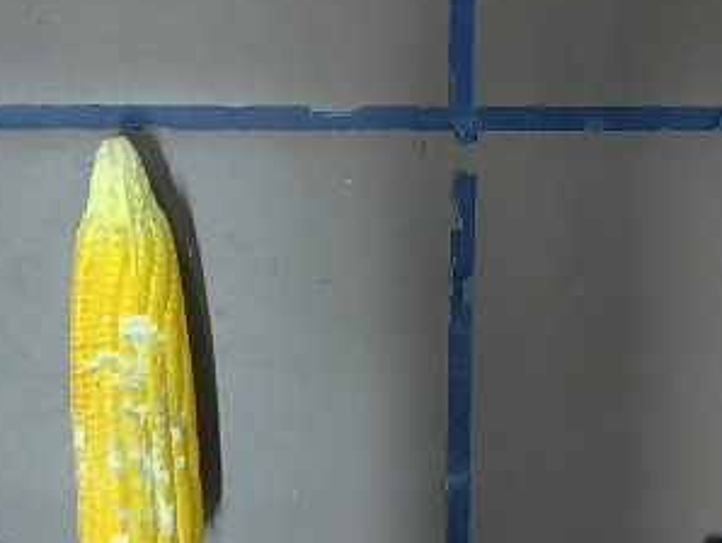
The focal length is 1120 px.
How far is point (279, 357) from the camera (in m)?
0.444
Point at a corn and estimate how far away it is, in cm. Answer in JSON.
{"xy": [134, 379], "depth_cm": 41.0}
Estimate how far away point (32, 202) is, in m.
0.436
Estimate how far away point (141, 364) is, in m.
0.410
